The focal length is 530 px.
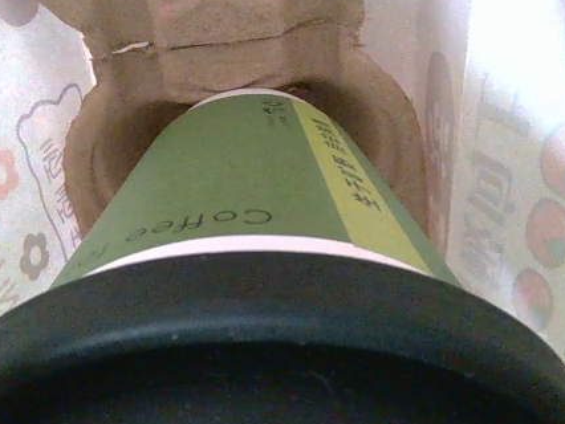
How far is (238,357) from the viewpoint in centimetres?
6.0

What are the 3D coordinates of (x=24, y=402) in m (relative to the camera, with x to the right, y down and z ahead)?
(-0.032, 0.024, 0.062)

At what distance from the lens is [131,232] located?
0.260 feet

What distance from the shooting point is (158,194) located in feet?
0.30

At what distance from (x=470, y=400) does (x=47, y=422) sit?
0.168 ft

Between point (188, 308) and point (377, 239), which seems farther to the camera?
point (377, 239)

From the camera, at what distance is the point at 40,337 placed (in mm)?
56

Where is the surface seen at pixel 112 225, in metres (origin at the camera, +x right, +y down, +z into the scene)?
(-0.029, 0.002, 0.087)

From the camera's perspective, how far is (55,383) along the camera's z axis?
0.06m

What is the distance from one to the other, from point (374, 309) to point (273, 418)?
16 mm

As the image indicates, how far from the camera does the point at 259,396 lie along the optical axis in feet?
0.19

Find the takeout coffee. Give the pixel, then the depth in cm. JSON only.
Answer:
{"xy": [242, 217], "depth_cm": 7.7}

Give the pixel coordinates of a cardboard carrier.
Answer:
(216, 17)

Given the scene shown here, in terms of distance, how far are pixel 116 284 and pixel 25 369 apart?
0.01 metres

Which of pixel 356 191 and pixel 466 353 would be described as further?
pixel 356 191

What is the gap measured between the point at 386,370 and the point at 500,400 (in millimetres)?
16

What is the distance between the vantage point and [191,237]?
7.1cm

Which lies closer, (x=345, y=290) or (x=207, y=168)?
(x=345, y=290)

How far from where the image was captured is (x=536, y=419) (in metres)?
0.06
